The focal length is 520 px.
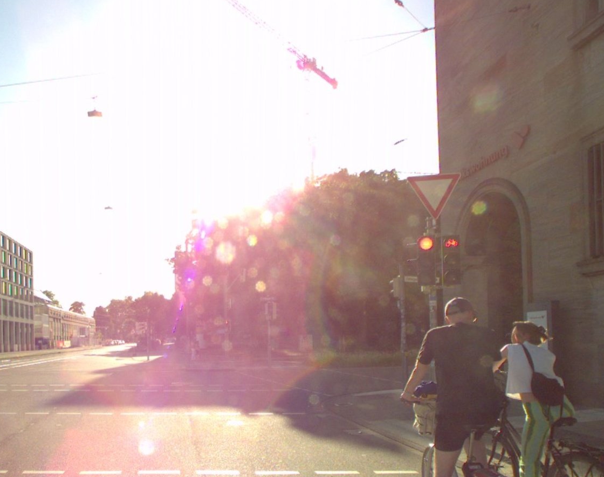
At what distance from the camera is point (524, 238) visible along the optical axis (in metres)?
12.7

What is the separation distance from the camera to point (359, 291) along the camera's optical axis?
1781 inches

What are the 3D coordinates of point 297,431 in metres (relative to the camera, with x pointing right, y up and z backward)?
(-0.09, -3.25, -8.86)

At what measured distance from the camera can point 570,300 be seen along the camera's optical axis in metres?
11.4

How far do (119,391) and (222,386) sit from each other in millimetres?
3469

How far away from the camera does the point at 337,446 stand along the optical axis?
779cm

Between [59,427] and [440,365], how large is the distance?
7122 millimetres

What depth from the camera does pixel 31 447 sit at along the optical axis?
21.6 feet

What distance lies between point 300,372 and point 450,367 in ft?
63.2

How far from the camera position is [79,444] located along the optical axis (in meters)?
6.99

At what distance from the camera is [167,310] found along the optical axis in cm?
7413

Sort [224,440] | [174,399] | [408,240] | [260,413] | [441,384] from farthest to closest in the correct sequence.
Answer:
[408,240] > [174,399] > [260,413] > [224,440] > [441,384]

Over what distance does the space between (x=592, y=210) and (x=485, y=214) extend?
4050mm

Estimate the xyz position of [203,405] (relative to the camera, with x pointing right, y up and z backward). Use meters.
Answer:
(-2.35, -3.90, -12.01)

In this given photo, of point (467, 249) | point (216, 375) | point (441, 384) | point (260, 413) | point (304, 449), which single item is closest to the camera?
point (441, 384)

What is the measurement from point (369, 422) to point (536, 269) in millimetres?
4886

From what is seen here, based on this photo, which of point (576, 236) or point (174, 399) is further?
point (174, 399)

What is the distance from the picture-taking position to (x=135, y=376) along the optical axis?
804 inches

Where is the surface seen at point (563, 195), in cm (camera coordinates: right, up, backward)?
(468, 66, -1178)

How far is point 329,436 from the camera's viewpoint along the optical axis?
28.0ft

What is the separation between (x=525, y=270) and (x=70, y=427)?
9874 millimetres

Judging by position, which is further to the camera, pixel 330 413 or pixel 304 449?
pixel 330 413

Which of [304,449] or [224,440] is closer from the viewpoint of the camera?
[304,449]
